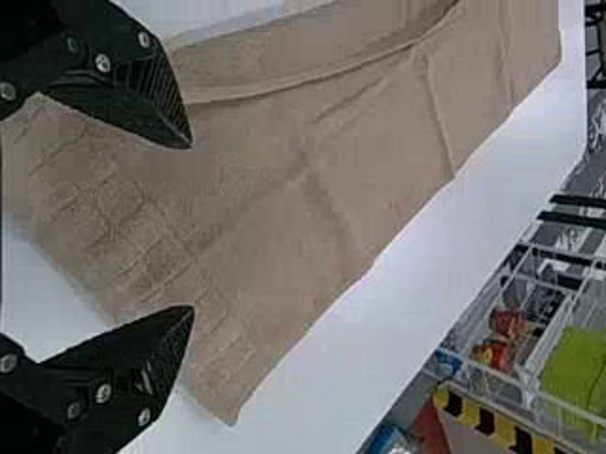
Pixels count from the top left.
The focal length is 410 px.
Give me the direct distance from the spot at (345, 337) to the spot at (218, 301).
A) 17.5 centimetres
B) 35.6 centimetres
A

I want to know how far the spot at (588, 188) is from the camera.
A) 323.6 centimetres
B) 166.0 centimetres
A

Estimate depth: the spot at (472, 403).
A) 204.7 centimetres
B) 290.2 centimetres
A

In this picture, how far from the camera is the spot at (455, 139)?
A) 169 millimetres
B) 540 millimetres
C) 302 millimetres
B

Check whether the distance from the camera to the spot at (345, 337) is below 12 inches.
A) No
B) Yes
A

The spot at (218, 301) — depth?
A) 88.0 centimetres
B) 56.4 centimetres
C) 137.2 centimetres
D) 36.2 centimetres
D

